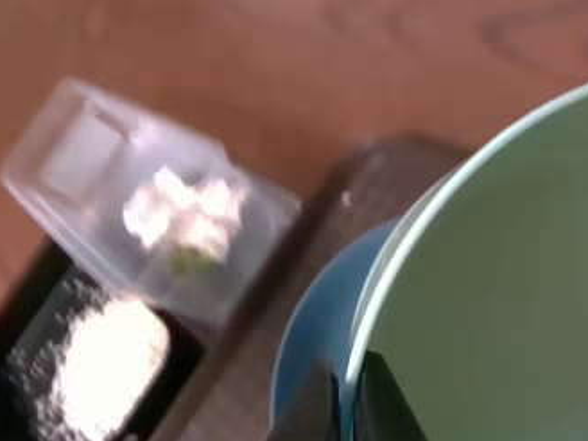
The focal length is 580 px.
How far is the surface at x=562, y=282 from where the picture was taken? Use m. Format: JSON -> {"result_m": 0.130}
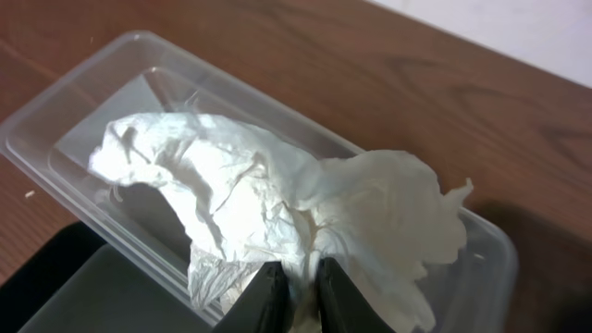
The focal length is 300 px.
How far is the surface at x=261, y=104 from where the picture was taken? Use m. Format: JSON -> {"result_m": 0.227}
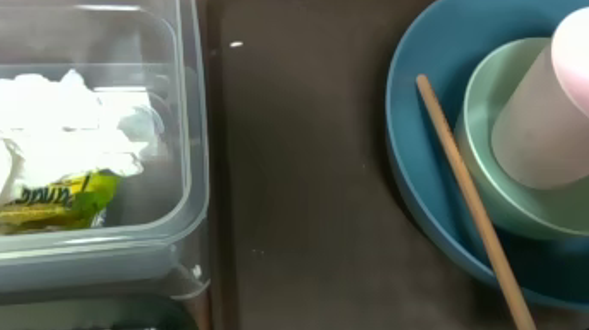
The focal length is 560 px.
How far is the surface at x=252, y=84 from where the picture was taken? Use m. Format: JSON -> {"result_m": 0.344}
